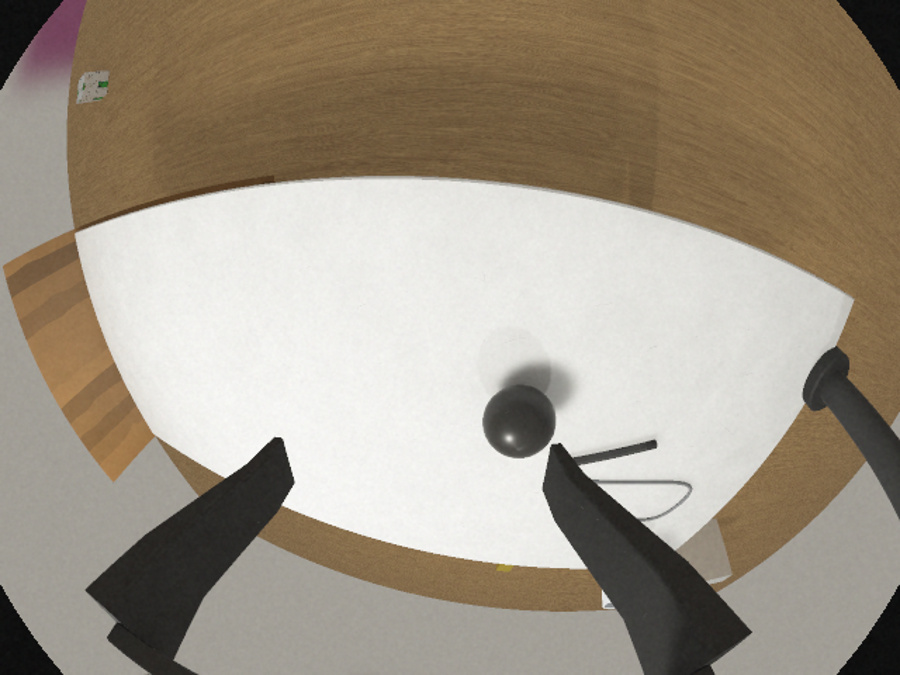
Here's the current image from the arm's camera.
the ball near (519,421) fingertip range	16.1 cm
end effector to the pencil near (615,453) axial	17.8 cm
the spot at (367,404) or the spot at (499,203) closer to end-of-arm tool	the spot at (499,203)
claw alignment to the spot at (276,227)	15.0 cm to the left / 10.3 cm up
